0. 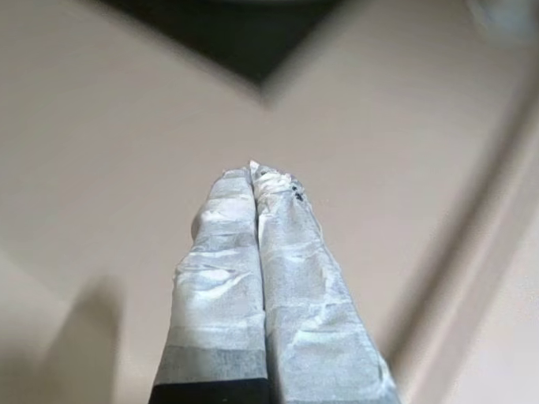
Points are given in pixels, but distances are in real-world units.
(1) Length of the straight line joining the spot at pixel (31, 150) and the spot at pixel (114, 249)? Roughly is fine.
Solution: Straight line: 100 mm.
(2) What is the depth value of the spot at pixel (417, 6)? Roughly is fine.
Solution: It's roughly 450 mm from the lens.
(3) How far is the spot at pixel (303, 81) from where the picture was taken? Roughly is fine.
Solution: I'd estimate 391 mm.
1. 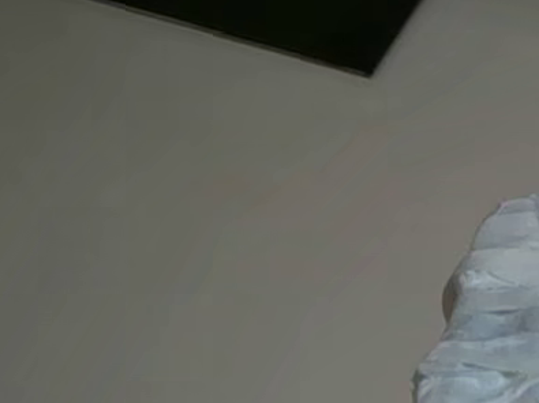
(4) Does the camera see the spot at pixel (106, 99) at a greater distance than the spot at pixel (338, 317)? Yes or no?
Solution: yes
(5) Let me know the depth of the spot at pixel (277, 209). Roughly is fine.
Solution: 361 mm, roughly.
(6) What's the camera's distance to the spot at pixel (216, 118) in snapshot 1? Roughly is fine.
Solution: The depth is 397 mm.
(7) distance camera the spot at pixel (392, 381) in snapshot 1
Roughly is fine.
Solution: It's 305 mm away.
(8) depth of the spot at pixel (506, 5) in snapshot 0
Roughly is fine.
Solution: 433 mm, roughly.
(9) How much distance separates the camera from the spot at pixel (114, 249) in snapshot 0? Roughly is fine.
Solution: The depth is 306 mm.
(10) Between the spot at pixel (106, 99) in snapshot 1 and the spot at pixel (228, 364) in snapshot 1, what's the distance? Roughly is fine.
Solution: Best guess: 148 mm.
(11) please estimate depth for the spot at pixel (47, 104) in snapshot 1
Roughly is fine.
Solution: 419 mm from the camera.
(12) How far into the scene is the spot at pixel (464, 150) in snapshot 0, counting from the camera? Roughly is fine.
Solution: I'd say 372 mm.
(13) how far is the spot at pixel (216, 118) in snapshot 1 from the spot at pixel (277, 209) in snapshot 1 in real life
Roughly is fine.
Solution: Around 59 mm.
